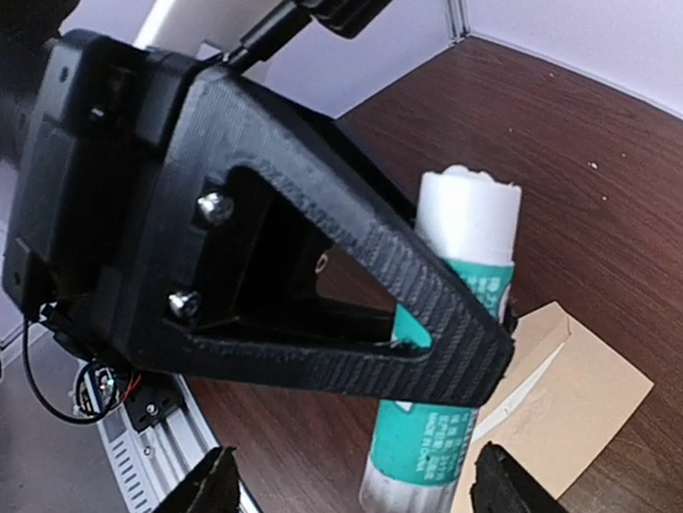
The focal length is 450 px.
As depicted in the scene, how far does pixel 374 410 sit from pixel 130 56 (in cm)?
37.3

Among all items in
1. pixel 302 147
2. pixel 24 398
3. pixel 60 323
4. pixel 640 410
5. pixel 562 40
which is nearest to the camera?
pixel 302 147

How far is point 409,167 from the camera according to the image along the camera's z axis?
1.884 ft

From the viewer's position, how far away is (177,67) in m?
0.078

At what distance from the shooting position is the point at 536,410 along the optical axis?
350mm

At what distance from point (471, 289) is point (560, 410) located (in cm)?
33.1

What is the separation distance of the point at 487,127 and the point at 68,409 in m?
0.666

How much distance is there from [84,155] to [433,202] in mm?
68

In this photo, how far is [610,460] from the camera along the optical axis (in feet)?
0.999

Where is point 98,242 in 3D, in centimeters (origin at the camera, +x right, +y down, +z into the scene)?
(-5.1, -0.2, 8.6)

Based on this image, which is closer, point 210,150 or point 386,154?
point 210,150

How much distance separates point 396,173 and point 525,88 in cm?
25.4

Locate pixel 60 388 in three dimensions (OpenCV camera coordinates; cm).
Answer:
(-37.0, 17.8, 50.5)

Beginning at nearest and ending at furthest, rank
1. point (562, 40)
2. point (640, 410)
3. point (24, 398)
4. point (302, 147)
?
1. point (302, 147)
2. point (640, 410)
3. point (24, 398)
4. point (562, 40)

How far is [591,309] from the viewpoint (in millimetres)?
390

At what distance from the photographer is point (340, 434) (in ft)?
1.284

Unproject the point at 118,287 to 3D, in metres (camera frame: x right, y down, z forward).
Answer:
(-0.048, 0.007, 0.089)

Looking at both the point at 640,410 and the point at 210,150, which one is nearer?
the point at 210,150

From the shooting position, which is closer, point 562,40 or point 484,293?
point 484,293

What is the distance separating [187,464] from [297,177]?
422mm

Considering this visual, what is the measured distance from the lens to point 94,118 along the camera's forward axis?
0.252 feet

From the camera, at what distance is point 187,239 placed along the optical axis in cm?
8.4

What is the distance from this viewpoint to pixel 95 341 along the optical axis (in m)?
0.412
